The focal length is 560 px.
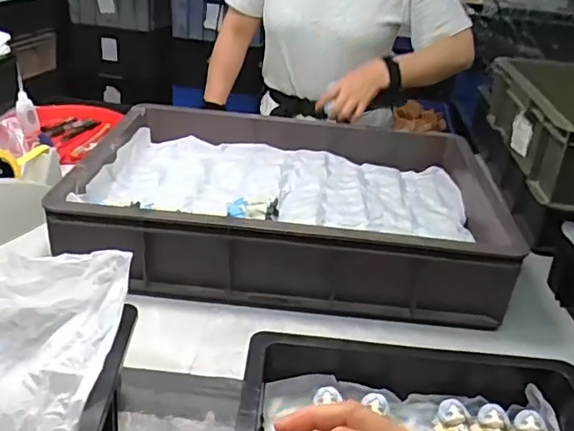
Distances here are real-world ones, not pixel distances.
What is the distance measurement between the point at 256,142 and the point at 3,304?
0.515 metres

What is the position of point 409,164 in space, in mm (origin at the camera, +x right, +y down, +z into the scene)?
(191, -79, 871)

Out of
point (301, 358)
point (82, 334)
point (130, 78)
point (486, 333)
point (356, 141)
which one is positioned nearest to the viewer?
point (82, 334)

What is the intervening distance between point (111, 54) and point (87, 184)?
4.676 feet

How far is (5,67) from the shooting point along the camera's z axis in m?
1.039

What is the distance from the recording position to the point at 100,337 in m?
0.456

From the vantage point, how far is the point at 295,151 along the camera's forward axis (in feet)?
2.932

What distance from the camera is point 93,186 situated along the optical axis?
2.329 ft

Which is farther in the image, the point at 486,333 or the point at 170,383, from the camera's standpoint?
the point at 486,333

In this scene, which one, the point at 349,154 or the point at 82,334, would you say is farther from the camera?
the point at 349,154

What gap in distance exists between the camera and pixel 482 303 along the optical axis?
62.3cm

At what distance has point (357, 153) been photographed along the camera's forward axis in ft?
2.944

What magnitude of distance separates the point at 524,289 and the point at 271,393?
1.174 feet

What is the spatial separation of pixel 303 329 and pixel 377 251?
4.78 inches

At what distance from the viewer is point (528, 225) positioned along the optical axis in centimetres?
76.9

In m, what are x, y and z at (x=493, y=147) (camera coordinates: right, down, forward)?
(0.334, -0.110, 0.905)

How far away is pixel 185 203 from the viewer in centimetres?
75.6

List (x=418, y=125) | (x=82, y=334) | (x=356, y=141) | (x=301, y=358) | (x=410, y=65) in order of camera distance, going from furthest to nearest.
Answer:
(x=418, y=125)
(x=410, y=65)
(x=356, y=141)
(x=301, y=358)
(x=82, y=334)

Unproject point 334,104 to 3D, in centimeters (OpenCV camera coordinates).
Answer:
(7.9, -18.3, 92.5)

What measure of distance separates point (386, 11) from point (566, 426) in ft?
2.435

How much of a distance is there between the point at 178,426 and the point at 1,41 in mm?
869

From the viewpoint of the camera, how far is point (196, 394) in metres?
0.558

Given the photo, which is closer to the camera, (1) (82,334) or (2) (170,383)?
(1) (82,334)
